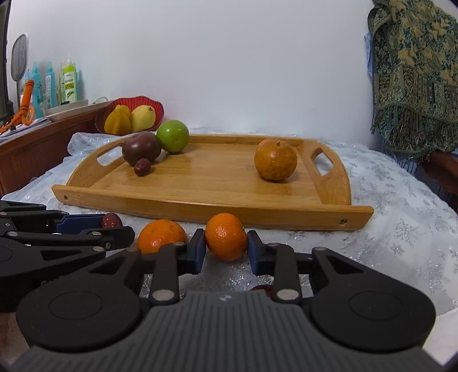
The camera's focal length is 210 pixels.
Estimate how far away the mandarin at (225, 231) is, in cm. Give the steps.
True size: about 3.2 cm
Edges: (222, 213), (230, 261)
Apparent size = sqrt((230 - 222)^2 + (261 - 213)^2) = 49 px
Depth = focal length * true size / apparent size = 210 * 3.2 / 49 = 13.7 cm
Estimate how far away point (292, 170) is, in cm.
24.9
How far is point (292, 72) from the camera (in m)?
0.60
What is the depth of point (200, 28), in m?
0.57
